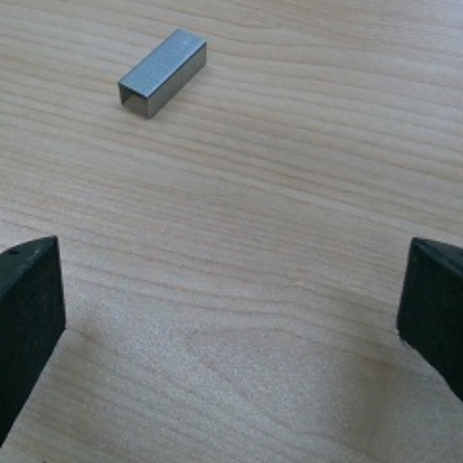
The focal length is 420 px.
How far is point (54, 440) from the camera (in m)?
0.094
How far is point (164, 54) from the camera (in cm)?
14.4
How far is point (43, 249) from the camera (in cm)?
7.7
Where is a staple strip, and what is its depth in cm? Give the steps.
Location: (163, 74)
Edges: (125, 108), (198, 36)
Size in the image = √((198 − 125)² + (108 − 36)²) = 103 px
True size ≈ 3.7 cm
Depth = focal length × true size ÷ size in the image = 420 × 3.7 ÷ 103 = 15.1 cm
